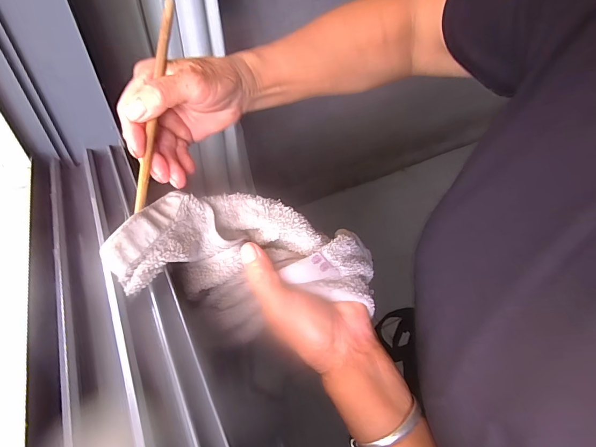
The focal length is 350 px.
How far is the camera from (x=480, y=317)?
0.204 metres

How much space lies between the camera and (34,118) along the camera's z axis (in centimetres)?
34.8

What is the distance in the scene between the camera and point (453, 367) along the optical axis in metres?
0.217

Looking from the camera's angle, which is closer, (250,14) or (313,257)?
(313,257)

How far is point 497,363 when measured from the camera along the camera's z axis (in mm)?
185

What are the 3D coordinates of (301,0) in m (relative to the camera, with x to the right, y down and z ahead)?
(0.014, -0.844, 1.324)

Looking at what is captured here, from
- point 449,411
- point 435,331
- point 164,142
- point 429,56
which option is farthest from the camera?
point 429,56

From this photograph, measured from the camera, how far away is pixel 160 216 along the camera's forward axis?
0.832 feet

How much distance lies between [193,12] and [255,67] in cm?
29.9

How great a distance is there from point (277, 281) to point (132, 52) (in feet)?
1.586

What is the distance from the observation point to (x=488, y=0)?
0.253m

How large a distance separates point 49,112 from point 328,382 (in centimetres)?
37.4

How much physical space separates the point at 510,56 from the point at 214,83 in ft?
0.722

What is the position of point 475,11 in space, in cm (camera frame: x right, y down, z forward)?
(13.3, -15.9, 26.2)

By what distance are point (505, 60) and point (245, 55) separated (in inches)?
8.09

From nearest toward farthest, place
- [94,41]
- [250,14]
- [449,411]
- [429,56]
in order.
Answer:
1. [449,411]
2. [429,56]
3. [94,41]
4. [250,14]

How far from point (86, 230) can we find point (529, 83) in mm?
439

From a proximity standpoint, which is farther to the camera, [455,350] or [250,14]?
[250,14]

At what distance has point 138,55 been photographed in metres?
0.549

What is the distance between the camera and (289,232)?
0.272 meters

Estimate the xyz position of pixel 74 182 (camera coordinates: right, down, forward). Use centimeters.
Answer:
(-24.9, -4.5, 39.0)

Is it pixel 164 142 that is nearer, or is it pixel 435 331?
pixel 435 331

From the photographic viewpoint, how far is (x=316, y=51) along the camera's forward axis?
0.323m
